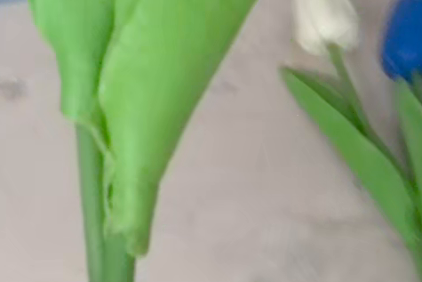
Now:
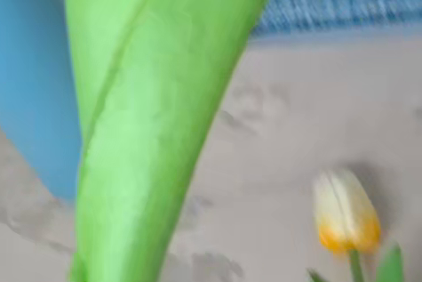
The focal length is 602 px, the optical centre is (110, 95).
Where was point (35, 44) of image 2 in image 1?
out of view
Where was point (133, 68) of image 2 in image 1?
moved
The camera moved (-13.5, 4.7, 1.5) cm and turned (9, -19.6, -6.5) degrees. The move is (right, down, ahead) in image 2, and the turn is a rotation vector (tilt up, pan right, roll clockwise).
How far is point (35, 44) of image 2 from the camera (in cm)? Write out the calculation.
Match in image 1: out of view, so can't triangulate
Depth ~ 37.3 cm
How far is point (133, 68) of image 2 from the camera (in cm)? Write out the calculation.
Match in image 1: it moved, so can't triangulate
Depth ~ 9.5 cm
